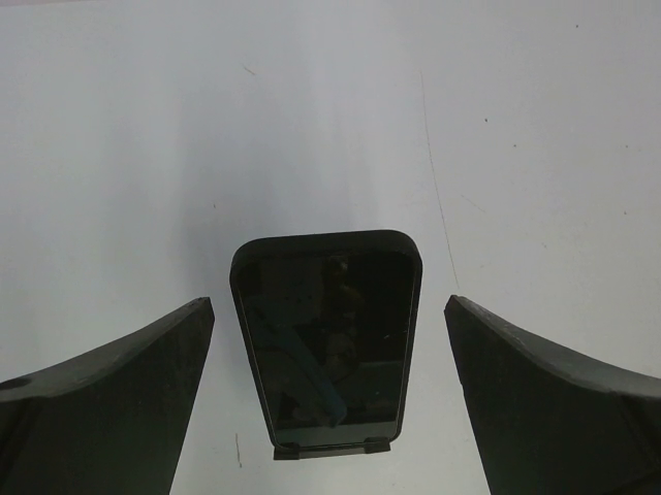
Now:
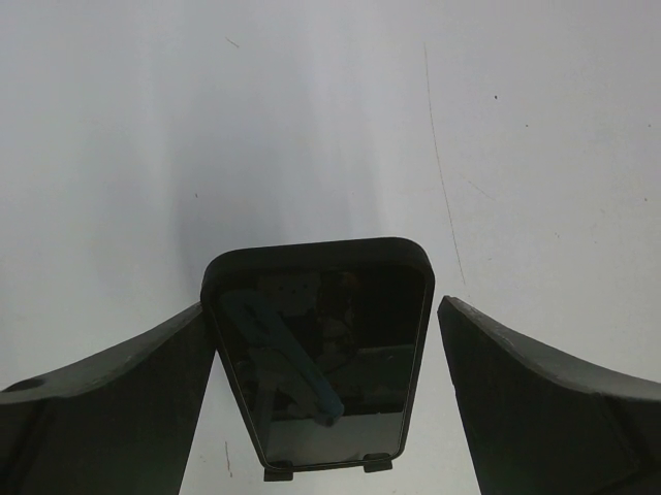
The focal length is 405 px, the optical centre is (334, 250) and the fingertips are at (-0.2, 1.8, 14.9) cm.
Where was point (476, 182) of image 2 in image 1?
[468, 195]
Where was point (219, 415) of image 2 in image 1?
[229, 409]
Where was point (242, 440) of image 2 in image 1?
[251, 431]
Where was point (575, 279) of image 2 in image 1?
[562, 286]
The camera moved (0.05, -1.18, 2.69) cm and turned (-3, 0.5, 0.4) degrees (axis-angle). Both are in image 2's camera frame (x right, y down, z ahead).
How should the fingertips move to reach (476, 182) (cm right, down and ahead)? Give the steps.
In image 1: (468, 195)
Lens distortion: small, but the shift is too small to rely on once the turn is undone
Estimated depth ≈ 30.4 cm
Right of the camera ≈ 10.8 cm
Down from the camera ≈ -5.2 cm
Offset = (right, down, depth) − fingertips = (10.8, -5.2, 30.4) − (-0.2, 1.8, 14.9) = (11.0, -7.0, 15.5) cm
If I closed now, would that point be between the fingertips? no
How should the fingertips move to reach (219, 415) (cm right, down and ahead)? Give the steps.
In image 1: (229, 409)
Lens distortion: small
Without the rotation = (229, 409) rotated by (3, -0.5, -0.4) degrees = (228, 386)
Shift in y = 386 − 415 = -29 px
Pixels from centre = 386 − 250 = 136 px
Depth = (focal length × move down − pixels from centre × move ahead) / shift = (405 × (-1.18) − 136 × 2.69) / (-29) = (-477.9 − 365.84) / (-29) = -843.74 / (-29) = 29.1 cm
Right of the camera = (x − centre x) × depth / focal length = (219 − 334) × 29.1 / 405 = -8.3 cm
Down from the camera = (y − centre y) × depth / focal length = (415 − 250) × 29.1 / 405 = 11.9 cm
Offset = (right, down, depth) − fingertips = (-8.3, 11.9, 29.1) − (-0.2, 1.8, 14.9) = (-8.1, 10.1, 14.2) cm
If I closed now, would that point be between the fingertips? no
